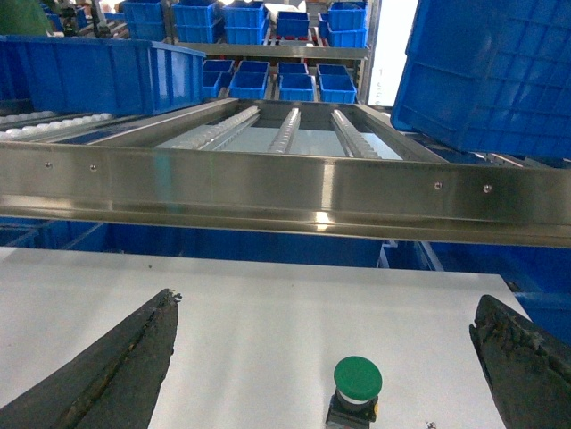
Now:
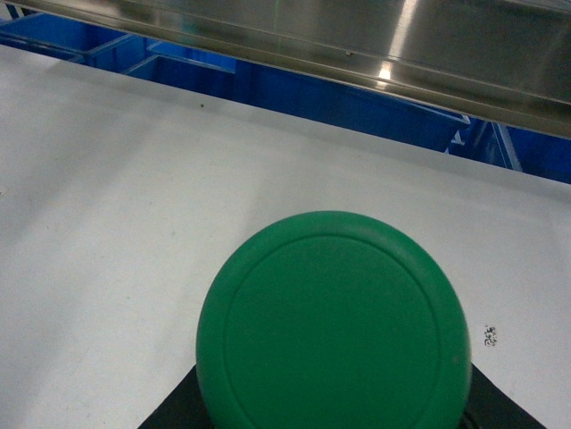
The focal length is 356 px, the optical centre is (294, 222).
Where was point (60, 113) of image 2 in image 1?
[15, 299]
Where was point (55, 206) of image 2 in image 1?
[8, 395]
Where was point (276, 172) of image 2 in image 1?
[222, 316]
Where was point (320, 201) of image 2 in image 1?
[264, 334]
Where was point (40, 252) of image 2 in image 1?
out of view
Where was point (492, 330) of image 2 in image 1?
[433, 425]
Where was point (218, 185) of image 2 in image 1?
hidden
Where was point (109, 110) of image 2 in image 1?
[63, 287]
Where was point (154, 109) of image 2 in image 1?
[106, 278]
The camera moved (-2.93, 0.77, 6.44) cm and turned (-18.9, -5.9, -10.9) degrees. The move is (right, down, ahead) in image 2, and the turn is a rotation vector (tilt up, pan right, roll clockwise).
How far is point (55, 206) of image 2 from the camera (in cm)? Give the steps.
Same point in image 1: (8, 395)
Lens distortion: small
Without the rotation = (8, 395) rotated by (18.9, 5.9, 10.9) degrees = (68, 215)
Disparity in x = 68 - 55 = 13 px
Pixels from centre = 68 - 294 = -226 px
Depth = (focal length * move right - pixels from centre * move ahead) / disparity = (356 * (-2.93) - (-226) * 6.44) / 13 = (-1043.08 - (-1455.44)) / 13 = 412.36 / 13 = 31.7 cm
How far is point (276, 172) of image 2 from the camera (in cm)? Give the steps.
Same point in image 1: (222, 316)
Lens distortion: small
Without the rotation = (222, 316) rotated by (18.9, 5.9, 10.9) degrees = (256, 185)
Disparity in x = 256 - 276 = -20 px
Pixels from centre = 256 - 294 = -38 px
Depth = (focal length * move right - pixels from centre * move ahead) / disparity = (356 * (-2.93) - (-38) * 6.44) / (-20) = (-1043.08 - (-244.72)) / (-20) = -798.36 / (-20) = 39.9 cm
